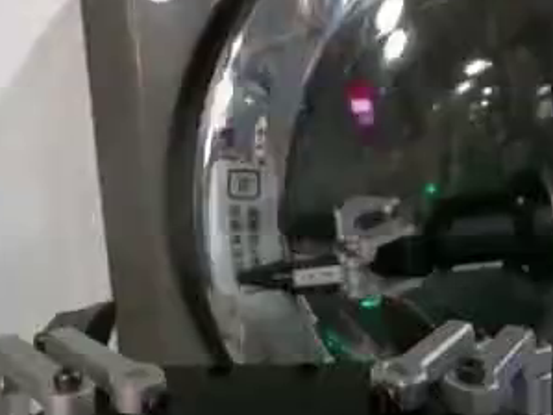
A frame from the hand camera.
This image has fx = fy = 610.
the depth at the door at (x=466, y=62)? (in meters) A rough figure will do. 0.53 meters
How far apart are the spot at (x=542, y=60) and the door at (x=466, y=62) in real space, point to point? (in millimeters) 66 millimeters
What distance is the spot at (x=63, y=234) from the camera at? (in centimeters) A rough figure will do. 124 centimeters
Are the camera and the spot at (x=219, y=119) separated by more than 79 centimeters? no
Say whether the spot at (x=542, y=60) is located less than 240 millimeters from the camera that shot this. no
